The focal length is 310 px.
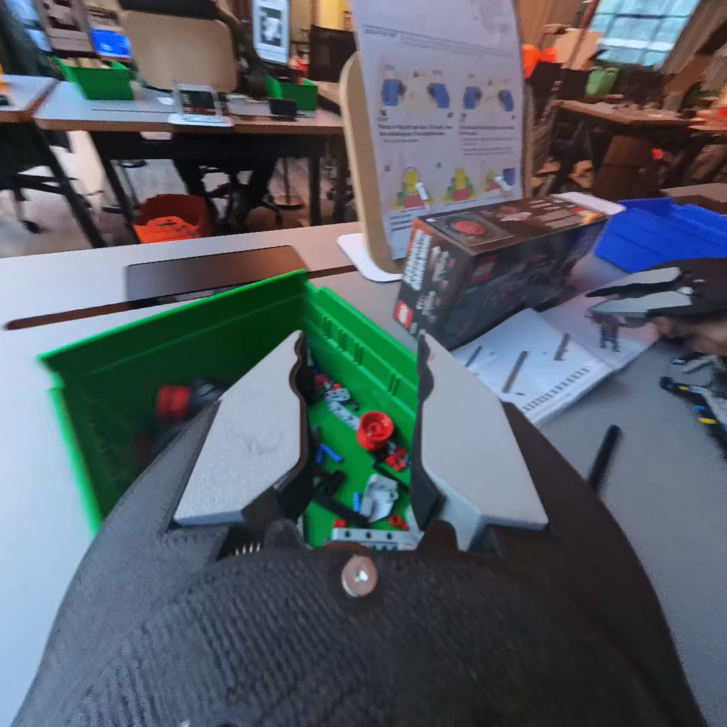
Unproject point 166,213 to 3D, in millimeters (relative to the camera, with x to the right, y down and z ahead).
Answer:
(-1148, -874, 1780)

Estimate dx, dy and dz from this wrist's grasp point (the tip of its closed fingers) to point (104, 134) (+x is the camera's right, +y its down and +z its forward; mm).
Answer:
(-1054, -916, 1088)

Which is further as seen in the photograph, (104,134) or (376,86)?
(104,134)

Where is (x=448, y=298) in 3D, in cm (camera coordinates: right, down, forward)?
(9.3, -7.1, 33.2)

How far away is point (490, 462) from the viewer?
0.07 meters

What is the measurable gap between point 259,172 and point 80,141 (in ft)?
7.72

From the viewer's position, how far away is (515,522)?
61 mm

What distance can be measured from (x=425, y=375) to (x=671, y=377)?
0.49 meters

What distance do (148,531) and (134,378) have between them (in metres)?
0.24

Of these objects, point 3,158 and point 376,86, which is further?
point 3,158

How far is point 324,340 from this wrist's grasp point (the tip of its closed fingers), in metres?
0.18

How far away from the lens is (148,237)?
5.065ft

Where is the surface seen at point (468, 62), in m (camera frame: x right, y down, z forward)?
(0.135, -0.387, 0.392)

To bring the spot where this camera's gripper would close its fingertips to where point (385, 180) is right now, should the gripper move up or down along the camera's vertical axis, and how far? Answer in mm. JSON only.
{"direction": "up", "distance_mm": 205}

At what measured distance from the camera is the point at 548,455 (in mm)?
75

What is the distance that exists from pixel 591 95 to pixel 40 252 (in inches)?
203.67

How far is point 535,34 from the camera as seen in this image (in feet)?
15.22

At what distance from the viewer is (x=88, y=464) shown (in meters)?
0.16

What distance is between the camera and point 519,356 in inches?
15.27

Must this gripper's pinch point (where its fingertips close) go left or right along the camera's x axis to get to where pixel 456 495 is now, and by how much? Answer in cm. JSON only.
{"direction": "right", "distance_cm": 2.0}

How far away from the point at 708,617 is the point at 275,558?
36.0 centimetres

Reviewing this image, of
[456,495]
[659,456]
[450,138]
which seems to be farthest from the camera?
[450,138]

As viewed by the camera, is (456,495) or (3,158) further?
(3,158)

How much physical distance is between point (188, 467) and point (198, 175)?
2276 millimetres

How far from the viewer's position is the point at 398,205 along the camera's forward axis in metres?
0.38

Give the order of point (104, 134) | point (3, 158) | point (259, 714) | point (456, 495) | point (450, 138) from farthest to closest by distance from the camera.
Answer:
point (3, 158)
point (104, 134)
point (450, 138)
point (456, 495)
point (259, 714)

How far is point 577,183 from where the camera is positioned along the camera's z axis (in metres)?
3.08
